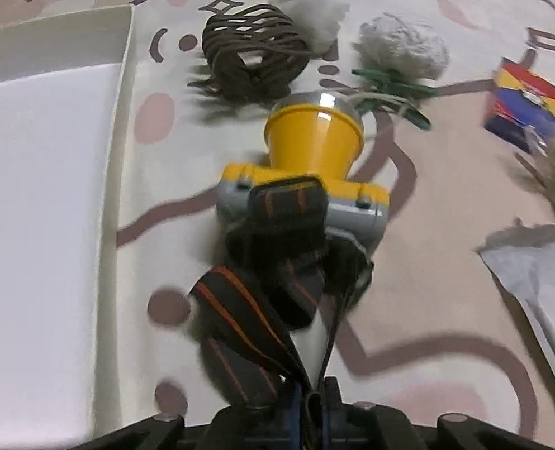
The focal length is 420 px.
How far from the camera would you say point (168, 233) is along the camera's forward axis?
0.209 metres

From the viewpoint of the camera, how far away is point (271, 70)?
0.782 feet

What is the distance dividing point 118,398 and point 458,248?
18.7 cm

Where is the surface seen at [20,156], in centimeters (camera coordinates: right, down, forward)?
(-16.5, -5.0, 23.1)

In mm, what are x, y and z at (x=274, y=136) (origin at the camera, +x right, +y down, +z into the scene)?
(-2, -43, 198)

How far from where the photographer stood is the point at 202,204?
0.716ft

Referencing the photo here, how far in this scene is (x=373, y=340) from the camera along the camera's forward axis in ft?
0.600

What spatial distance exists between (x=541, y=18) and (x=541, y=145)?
0.916ft

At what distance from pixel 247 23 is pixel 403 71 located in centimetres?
10.8

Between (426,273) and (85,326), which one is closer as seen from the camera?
(85,326)

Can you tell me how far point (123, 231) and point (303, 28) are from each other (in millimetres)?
181

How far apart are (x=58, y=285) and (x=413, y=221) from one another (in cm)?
18.9

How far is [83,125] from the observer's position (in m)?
0.249

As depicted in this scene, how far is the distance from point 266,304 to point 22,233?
0.499ft

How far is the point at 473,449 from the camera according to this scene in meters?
0.069

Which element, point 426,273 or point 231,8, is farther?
point 231,8

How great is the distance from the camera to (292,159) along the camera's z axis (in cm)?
18.5

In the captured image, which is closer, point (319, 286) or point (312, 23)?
point (319, 286)

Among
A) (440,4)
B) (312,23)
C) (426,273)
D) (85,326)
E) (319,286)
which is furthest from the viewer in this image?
(440,4)

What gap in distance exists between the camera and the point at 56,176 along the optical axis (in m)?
0.226

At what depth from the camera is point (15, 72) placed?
266 millimetres

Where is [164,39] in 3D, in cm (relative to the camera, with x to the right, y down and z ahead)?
(-9.1, -15.1, 30.3)

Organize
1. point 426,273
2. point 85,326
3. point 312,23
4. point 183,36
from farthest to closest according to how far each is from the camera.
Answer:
point 183,36, point 312,23, point 426,273, point 85,326
